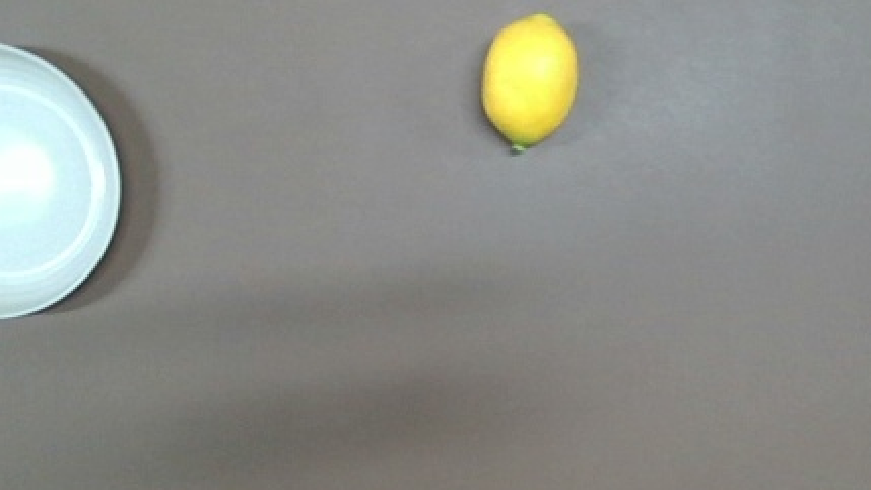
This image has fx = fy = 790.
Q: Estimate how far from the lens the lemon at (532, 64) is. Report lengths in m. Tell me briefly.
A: The camera sees the lemon at (532, 64) at a depth of 0.519 m.
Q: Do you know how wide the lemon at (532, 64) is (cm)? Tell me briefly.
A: To fit around the lemon at (532, 64), the fingers should spread 7.0 cm.
